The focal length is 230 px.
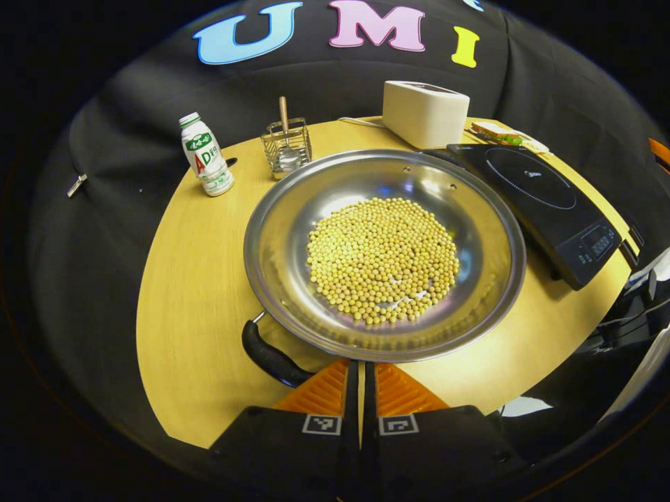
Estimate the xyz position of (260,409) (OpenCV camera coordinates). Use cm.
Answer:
(-3.4, 7.5, 6.8)

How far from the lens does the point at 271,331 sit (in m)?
0.217

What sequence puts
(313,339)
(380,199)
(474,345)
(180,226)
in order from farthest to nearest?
1. (180,226)
2. (380,199)
3. (474,345)
4. (313,339)

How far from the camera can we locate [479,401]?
13.7 centimetres

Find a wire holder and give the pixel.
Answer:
[288, 148]

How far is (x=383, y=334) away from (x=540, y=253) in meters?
0.255

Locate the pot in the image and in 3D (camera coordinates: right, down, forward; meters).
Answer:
(383, 254), at (0.053, 0.005, 0.242)

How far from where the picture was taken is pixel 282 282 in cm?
20.0

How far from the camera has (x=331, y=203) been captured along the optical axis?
0.904ft

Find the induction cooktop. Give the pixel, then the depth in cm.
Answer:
(539,202), 22.7 cm

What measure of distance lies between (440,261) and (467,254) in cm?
3.3

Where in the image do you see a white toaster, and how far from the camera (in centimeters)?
(426, 113), 32.9 centimeters

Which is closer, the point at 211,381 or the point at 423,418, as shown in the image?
the point at 423,418

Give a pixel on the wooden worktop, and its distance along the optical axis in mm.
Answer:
(194,307), 245 mm

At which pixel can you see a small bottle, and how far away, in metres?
(204, 155), 0.323 metres

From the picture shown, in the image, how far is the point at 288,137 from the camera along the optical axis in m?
0.316

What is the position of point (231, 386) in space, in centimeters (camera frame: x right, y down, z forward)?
(-11.7, 16.2, 17.9)

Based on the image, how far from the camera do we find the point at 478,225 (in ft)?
0.701

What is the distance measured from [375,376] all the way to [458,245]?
19.5cm

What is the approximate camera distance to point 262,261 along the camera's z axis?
194 mm

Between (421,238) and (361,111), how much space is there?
0.679 metres

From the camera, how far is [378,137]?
49.1 centimetres

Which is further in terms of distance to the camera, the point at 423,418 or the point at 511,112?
the point at 511,112
